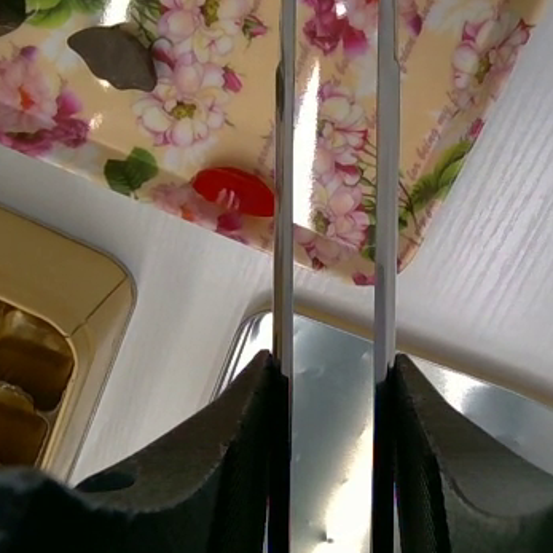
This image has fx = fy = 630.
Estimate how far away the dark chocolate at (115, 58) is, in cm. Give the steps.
Real span: about 2.0 cm
Edge pixels: (96, 75), (139, 39)
Span in the image = sqrt((139 - 96)^2 + (75 - 39)^2) = 56 px
Depth = focal length * real span / span in the image = 630 * 2.0 / 56 = 22.5 cm
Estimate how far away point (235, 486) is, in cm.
7.9
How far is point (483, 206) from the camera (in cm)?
25.1
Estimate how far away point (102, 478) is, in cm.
7.7
